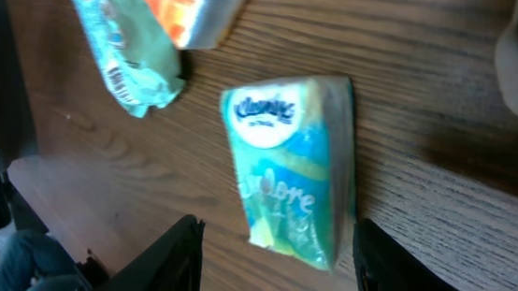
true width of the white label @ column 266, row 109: 0.024 m
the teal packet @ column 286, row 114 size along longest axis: 0.071 m
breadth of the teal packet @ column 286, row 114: 0.050 m
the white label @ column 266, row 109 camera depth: 0.117 m
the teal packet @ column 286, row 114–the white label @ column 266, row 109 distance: 0.010 m
